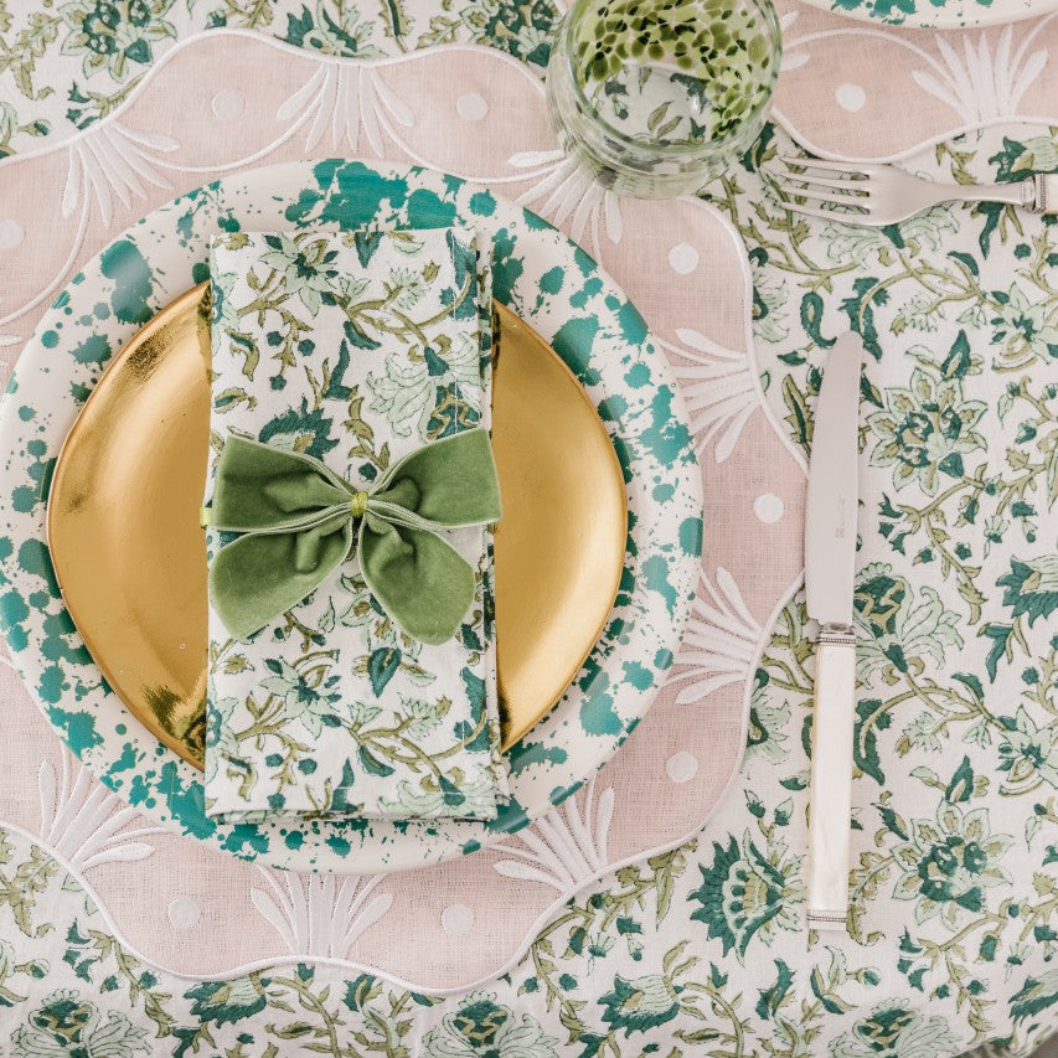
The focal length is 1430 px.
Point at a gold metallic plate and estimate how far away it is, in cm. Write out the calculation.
Location: (163, 532)
Edges: (48, 522), (624, 527)
Span in pixels = √((624 − 48)² + (527 − 522)²) = 576 px
Real span ≈ 22.4 cm
Depth = focal length × real span / span in pixels = 1430 × 22.4 / 576 = 55.6 cm
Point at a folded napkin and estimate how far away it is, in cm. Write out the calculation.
Location: (352, 526)
Edges: (347, 233), (352, 814)
Span in pixels = √((352 − 347)² + (814 − 233)²) = 581 px
Real span ≈ 21.6 cm
Depth = focal length × real span / span in pixels = 1430 × 21.6 / 581 = 53.2 cm
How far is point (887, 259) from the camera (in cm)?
60.7
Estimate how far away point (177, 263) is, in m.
0.560
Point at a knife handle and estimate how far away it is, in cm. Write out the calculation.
Location: (832, 778)
Edges: (827, 929), (837, 629)
Span in pixels = √((837 − 827)² + (929 − 629)²) = 300 px
Real span ≈ 12.2 cm
Depth = focal length × real span / span in pixels = 1430 × 12.2 / 300 = 58.2 cm
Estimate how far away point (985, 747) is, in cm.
60.0
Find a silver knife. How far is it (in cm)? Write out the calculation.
Location: (835, 631)
Edges: (830, 929), (840, 339)
Span in pixels = √((840 − 830)² + (929 − 339)²) = 590 px
Real span ≈ 24.1 cm
Depth = focal length × real span / span in pixels = 1430 × 24.1 / 590 = 58.4 cm
